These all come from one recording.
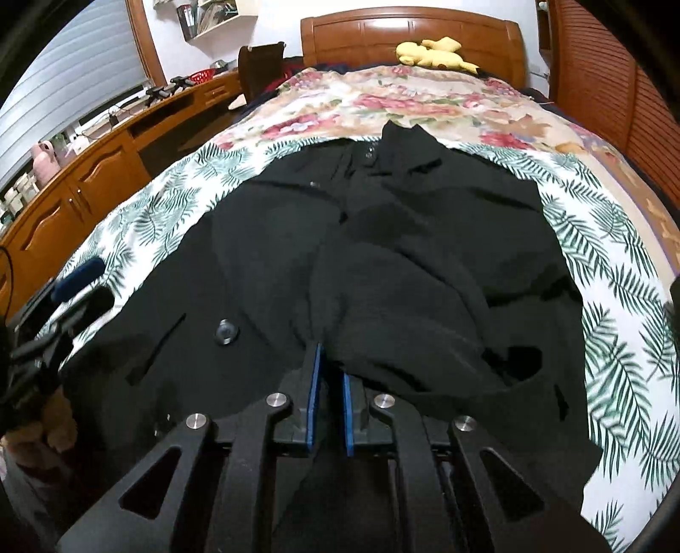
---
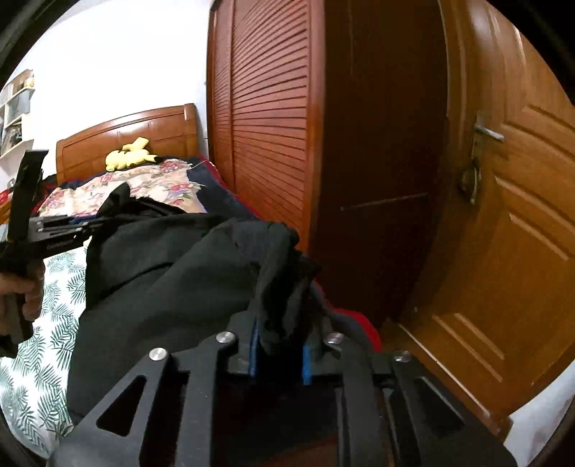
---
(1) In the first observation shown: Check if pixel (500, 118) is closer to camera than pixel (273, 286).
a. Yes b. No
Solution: b. No
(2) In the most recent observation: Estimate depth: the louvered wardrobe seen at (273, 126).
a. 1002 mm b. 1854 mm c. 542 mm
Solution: c. 542 mm
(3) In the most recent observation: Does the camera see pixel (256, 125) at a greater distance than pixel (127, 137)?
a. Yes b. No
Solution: b. No
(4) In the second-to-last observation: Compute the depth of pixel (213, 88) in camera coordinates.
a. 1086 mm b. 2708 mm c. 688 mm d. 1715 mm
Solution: a. 1086 mm
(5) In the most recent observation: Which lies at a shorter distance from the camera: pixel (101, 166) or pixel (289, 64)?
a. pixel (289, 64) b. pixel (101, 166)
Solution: a. pixel (289, 64)
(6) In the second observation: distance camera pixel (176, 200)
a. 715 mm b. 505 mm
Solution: a. 715 mm
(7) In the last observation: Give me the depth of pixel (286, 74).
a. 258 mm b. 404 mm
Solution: b. 404 mm
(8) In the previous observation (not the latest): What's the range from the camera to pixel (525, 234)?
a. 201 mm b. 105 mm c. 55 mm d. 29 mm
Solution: a. 201 mm
